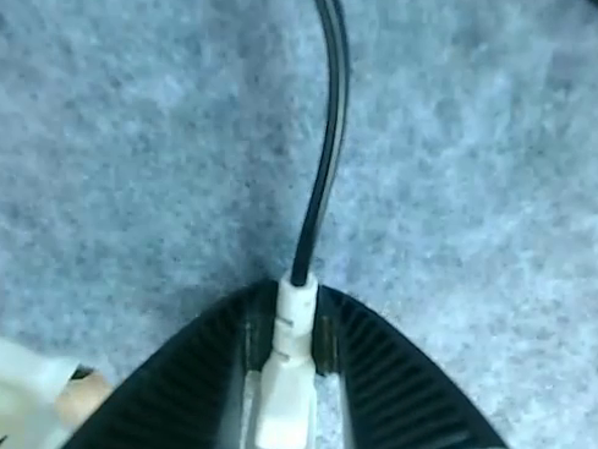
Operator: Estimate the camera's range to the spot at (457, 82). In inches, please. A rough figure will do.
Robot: Estimated at 4 in.
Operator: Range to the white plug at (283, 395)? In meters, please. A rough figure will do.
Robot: About 0.11 m from the camera.
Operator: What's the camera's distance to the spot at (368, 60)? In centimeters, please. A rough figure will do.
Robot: The depth is 9 cm.
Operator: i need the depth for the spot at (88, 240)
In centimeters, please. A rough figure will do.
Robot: 11 cm.
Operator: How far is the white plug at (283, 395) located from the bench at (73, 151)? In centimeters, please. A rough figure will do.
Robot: Somewhere around 6 cm.
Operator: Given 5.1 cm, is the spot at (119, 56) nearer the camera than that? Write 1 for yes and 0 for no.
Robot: 0
